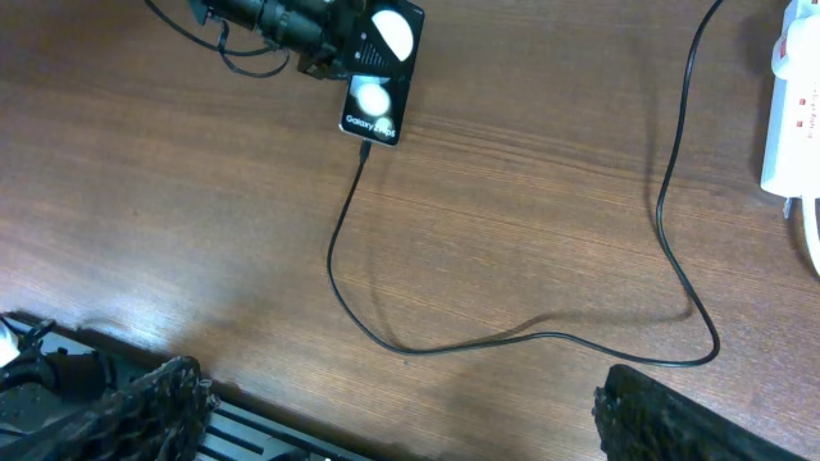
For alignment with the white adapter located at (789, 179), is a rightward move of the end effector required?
yes
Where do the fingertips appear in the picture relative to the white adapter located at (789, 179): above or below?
Below.
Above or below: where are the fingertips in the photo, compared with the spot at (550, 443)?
Above.
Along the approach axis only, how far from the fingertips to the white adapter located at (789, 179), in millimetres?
Roughly 280 mm.
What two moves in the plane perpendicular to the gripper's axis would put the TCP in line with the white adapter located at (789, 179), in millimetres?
Right 337 mm, down 40 mm.
